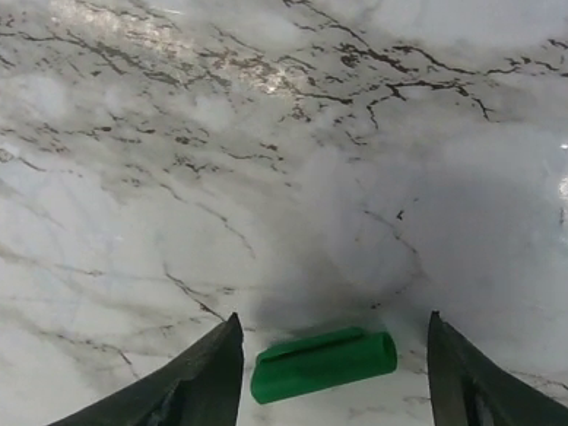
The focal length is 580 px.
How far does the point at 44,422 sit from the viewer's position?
0.211 meters

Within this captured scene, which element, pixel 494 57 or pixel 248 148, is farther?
pixel 248 148

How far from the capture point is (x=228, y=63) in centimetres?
12.8

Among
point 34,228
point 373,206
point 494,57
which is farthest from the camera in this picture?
point 34,228

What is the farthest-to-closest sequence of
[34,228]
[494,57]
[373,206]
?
1. [34,228]
2. [373,206]
3. [494,57]

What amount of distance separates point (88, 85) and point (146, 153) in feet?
0.064

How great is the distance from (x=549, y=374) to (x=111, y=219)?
0.122m

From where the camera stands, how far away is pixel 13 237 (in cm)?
17.1

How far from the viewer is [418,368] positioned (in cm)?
15.2

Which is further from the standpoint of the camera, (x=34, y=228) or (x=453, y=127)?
(x=34, y=228)

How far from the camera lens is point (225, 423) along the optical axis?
0.124 meters

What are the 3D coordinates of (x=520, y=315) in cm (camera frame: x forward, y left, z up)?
(13.5, -5.9, -2.5)

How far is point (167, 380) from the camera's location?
0.105 metres

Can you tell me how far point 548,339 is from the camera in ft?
0.444

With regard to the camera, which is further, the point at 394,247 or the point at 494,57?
the point at 394,247

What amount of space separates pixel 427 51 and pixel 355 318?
2.78 inches

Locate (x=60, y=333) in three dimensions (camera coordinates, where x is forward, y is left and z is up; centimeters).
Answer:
(18.5, 6.9, -3.8)

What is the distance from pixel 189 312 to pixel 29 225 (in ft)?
0.162

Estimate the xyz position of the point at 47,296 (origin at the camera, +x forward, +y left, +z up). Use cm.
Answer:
(17.9, 7.0, -2.5)

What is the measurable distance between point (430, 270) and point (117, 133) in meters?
0.082

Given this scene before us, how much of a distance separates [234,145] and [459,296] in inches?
2.58

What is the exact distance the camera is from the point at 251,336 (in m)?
0.163

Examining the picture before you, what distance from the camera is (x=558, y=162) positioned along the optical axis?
116 mm
